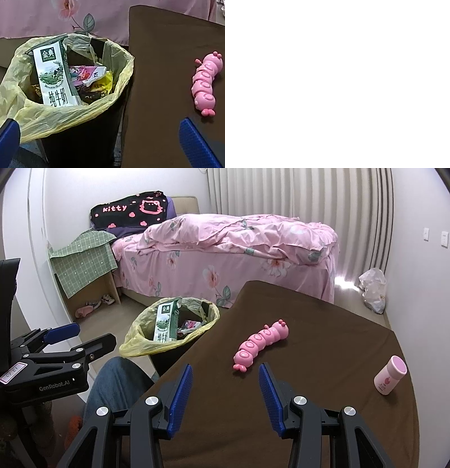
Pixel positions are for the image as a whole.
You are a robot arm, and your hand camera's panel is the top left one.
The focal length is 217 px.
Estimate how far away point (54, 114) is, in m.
0.280
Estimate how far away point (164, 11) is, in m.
0.558
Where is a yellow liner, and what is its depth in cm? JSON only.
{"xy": [16, 100], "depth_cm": 31.0}
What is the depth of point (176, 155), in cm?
22.7
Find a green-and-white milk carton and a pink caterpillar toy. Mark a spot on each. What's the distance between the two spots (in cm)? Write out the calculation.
Green-and-white milk carton: at (52, 75), depth ~ 37.4 cm
Pink caterpillar toy: at (206, 86), depth ~ 29.0 cm
Gap in the image plane ~ 23.9 cm
Depth gap = 37.4 - 29.0 = 8.4 cm
Total distance = sqrt(gap in the image plane**2 + depth gap**2) = sqrt(23.9**2 + 8.4**2) = 25.3 cm
